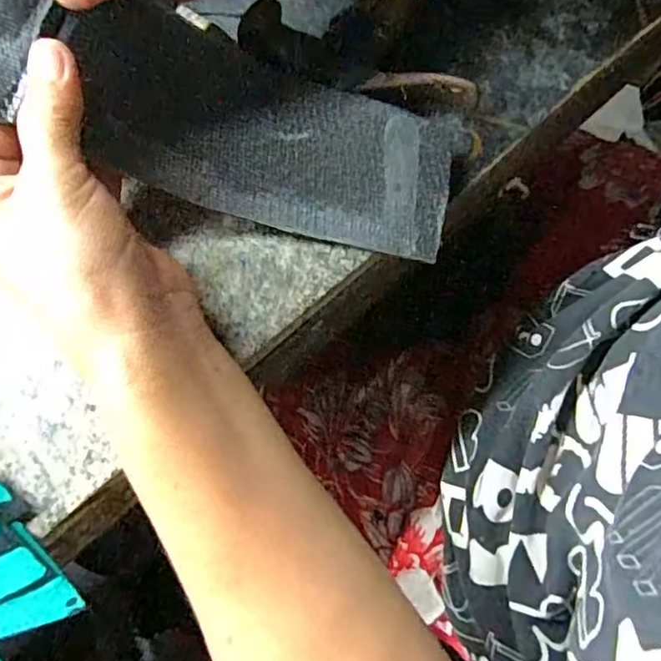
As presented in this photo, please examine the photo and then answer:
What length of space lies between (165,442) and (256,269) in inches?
3.59

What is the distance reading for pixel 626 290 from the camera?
32.9cm

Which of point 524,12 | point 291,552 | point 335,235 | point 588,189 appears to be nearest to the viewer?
point 291,552

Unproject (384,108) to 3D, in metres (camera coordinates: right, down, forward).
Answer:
(0.025, -0.106, 0.270)

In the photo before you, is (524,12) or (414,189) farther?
(524,12)

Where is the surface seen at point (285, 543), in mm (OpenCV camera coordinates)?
(-17, 78, 224)

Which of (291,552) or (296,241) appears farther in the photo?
(296,241)

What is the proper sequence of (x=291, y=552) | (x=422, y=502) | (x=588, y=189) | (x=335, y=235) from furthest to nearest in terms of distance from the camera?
(x=588, y=189), (x=422, y=502), (x=335, y=235), (x=291, y=552)

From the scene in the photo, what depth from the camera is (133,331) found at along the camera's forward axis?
0.661 feet

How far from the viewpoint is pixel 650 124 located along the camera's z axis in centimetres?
99.1

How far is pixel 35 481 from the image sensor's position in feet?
0.83

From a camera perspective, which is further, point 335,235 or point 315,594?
point 335,235

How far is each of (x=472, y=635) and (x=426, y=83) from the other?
0.31m

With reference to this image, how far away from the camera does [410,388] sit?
18.34 inches

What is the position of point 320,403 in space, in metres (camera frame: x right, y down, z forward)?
(-0.009, 0.060, 0.502)

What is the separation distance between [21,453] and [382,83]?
9.39 inches

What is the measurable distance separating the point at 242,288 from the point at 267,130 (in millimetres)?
73

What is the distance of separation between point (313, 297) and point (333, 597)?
120mm

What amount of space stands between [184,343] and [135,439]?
39mm

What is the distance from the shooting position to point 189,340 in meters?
0.22

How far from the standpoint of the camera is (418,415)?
0.44 m

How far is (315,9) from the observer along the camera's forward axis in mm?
313

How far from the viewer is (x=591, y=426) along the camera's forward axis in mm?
321
